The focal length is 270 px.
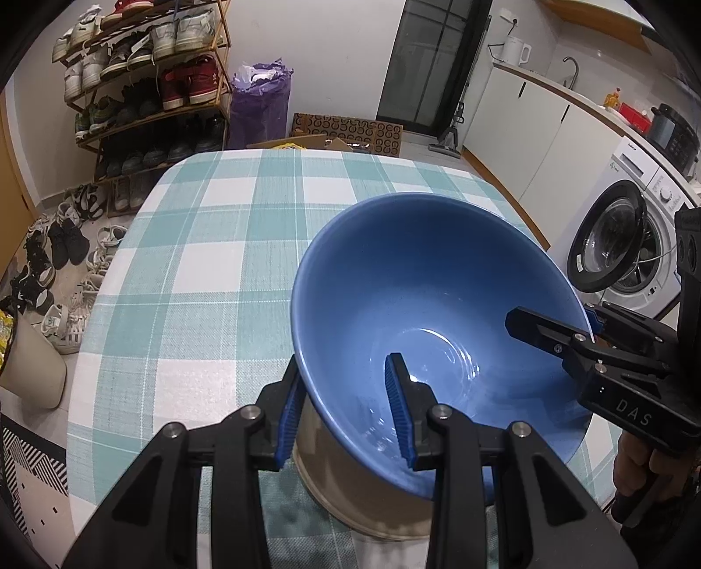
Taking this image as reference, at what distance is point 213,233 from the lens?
0.294 m

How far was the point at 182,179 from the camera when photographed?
357 mm

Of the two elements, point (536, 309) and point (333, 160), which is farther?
point (333, 160)

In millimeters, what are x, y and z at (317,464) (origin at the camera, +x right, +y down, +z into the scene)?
(-20, 112, 147)

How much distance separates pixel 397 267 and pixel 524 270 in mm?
91

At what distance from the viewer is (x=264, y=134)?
2.461ft

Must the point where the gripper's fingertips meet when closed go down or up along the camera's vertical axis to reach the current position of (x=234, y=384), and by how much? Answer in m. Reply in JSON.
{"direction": "down", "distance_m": 0.043}

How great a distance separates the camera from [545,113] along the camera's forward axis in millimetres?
948

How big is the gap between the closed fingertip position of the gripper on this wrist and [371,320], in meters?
0.046

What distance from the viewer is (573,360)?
0.098 metres

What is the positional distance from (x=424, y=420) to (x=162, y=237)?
0.345 metres

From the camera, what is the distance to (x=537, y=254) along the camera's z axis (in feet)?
0.479

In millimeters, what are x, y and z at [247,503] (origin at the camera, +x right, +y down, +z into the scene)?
(-22, 47, 42)

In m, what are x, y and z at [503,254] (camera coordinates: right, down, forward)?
(0.107, -0.026, 0.164)

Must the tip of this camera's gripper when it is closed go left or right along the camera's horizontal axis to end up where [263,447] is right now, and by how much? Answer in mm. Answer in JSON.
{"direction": "left", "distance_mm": 24}

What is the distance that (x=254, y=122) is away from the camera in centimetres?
69.7

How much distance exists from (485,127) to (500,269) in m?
1.958

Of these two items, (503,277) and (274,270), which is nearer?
(503,277)

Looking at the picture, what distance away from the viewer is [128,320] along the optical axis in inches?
8.07

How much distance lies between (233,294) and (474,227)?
221mm

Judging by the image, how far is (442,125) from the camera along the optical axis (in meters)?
1.644

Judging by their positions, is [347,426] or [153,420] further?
[153,420]

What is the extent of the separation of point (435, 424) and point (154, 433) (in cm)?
21.6

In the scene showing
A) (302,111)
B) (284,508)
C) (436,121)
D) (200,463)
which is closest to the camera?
(200,463)

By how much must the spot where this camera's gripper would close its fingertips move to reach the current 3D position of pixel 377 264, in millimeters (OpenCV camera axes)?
(18, -51, 34)

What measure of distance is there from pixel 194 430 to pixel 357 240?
0.119 m

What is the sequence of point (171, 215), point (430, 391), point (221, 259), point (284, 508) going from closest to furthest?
point (430, 391), point (284, 508), point (221, 259), point (171, 215)
